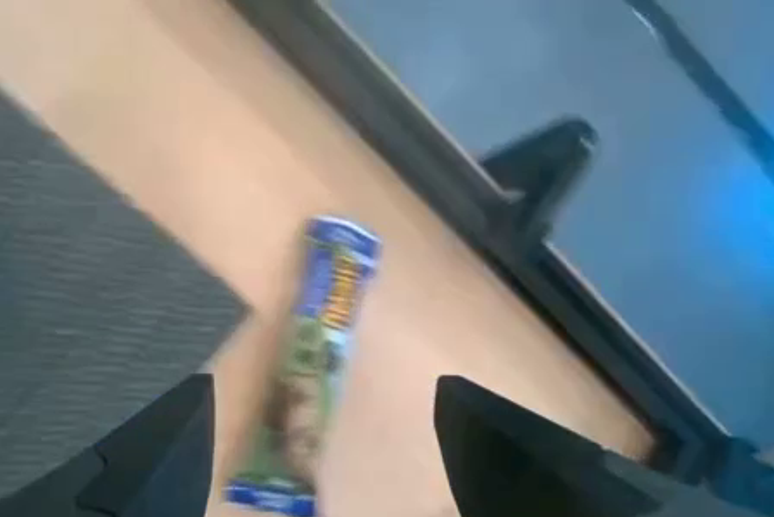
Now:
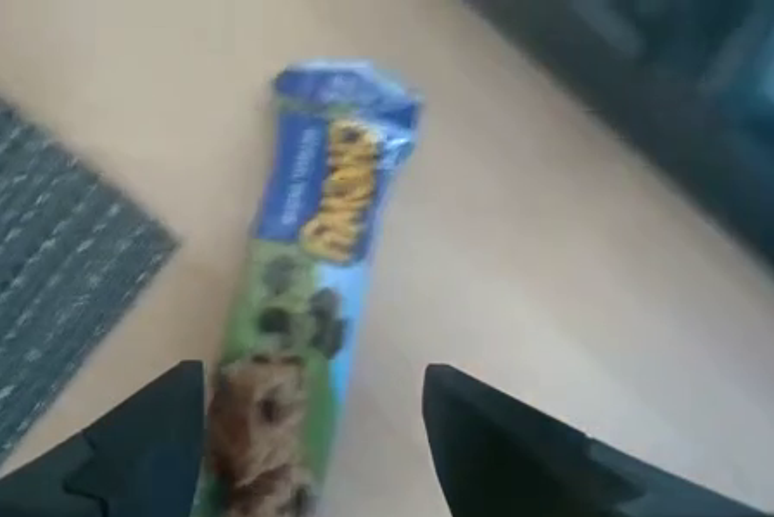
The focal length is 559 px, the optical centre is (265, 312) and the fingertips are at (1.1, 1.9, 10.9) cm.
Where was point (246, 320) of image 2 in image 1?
[289, 355]
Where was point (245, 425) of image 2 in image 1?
[286, 404]
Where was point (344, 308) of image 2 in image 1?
[340, 351]
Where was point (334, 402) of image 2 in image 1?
[333, 396]
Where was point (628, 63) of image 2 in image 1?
[483, 230]
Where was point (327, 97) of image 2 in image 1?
[333, 239]
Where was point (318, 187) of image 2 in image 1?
[326, 290]
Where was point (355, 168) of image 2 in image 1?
[345, 281]
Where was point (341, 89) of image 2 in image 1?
[340, 235]
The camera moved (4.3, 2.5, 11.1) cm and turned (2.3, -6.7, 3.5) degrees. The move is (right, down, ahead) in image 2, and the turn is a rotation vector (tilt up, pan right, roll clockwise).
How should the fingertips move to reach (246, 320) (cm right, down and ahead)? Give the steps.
In image 1: (289, 355)
Lens distortion: small
Without the rotation = (289, 355) rotated by (-2.3, 6.7, -3.5) degrees = (359, 375)
Disparity in x = 359 - 246 = 113 px
Pixels from centre = 359 - 265 = 94 px
Depth = (focal length · move right - pixels from centre · move ahead) / disparity = (559 · 4.3 - 94 · 11.1) / 113 = (2403.7 - 1043.4) / 113 = 1360.3 / 113 = 12.0 cm
Right of the camera = (x - centre x) · depth / focal length = (246 - 265) · 12.0 / 559 = -0.4 cm
Down from the camera = (y - centre y) · depth / focal length = (320 - 312) · 12.0 / 559 = 0.2 cm
Offset = (right, down, depth) - fingertips = (-0.4, 0.2, 12.0) - (1.1, 1.9, 10.9) = (-1.5, -1.7, 1.1) cm
Would closing now pinch that exact spot? no
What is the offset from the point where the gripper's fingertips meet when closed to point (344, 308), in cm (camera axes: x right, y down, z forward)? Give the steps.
In image 1: (340, 351)
Lens distortion: small
Without the rotation = (340, 351) rotated by (-2.3, 6.7, -3.5) degrees = (411, 368)
Disparity in x = 411 - 344 = 67 px
Pixels from centre = 411 - 265 = 146 px
Depth = (focal length · move right - pixels from centre · move ahead) / disparity = (559 · 4.3 - 146 · 11.1) / 67 = (2403.7 - 1620.6) / 67 = 783.1 / 67 = 11.7 cm
Right of the camera = (x - centre x) · depth / focal length = (344 - 265) · 11.7 / 559 = 1.7 cm
Down from the camera = (y - centre y) · depth / focal length = (308 - 312) · 11.7 / 559 = -0.1 cm
Offset = (right, down, depth) - fingertips = (1.7, -0.1, 11.7) - (1.1, 1.9, 10.9) = (0.6, -2.0, 0.8) cm
Would closing now pinch that exact spot? maybe
